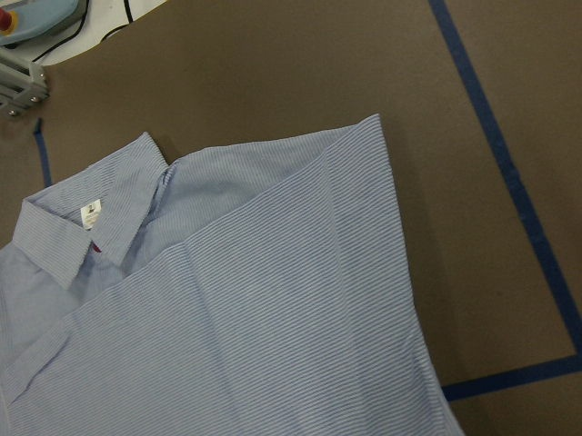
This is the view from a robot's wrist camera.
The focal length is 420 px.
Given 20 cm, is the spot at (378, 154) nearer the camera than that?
No
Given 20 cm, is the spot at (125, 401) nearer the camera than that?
No
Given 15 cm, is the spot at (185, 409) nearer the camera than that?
No
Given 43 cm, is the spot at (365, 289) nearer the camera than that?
Yes
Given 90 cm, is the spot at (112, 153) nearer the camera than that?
Yes
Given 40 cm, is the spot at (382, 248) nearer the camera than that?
Yes
